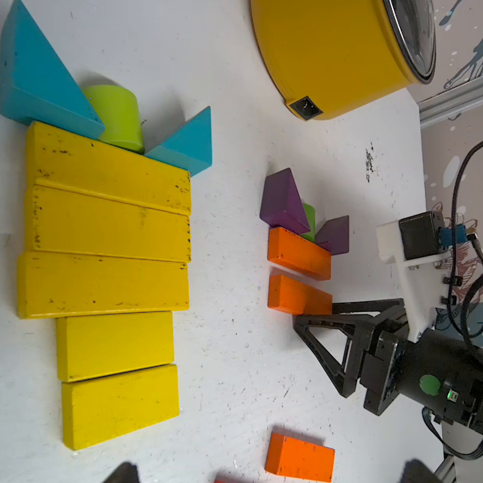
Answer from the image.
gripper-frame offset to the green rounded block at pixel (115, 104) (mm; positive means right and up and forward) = [-87, 90, 150]
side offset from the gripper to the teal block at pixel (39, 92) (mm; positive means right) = -103
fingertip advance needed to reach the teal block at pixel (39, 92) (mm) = 108
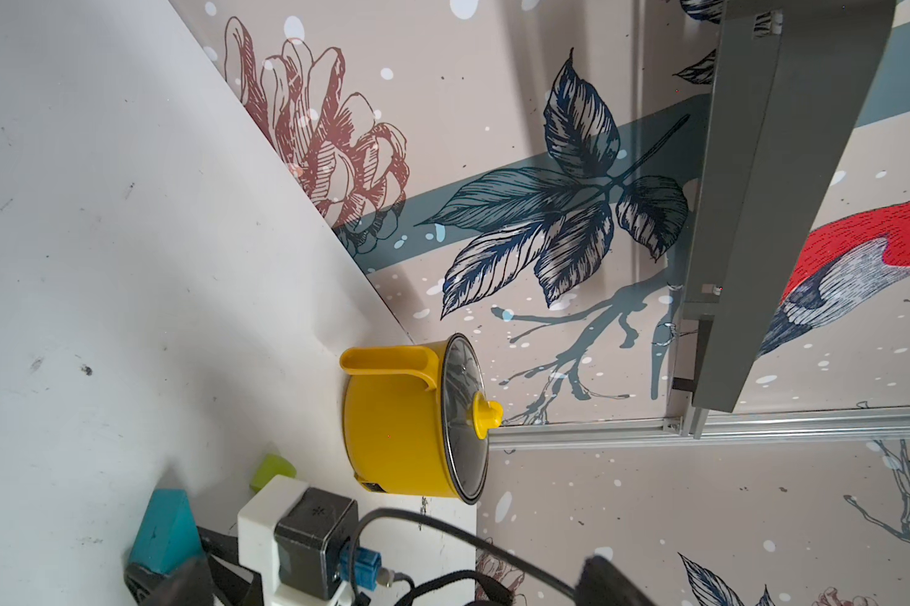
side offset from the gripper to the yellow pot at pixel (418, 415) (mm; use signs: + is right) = 24
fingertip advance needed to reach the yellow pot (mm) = 269
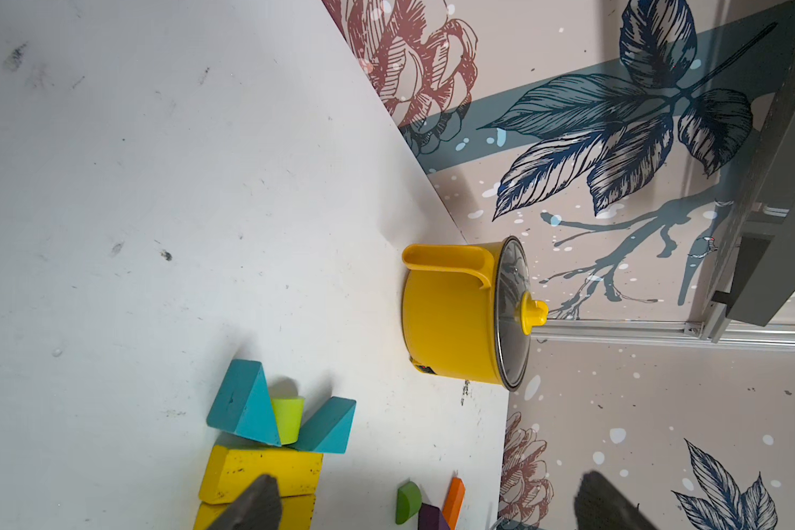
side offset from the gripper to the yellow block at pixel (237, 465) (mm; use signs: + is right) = -121
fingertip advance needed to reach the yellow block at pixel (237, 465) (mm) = 95
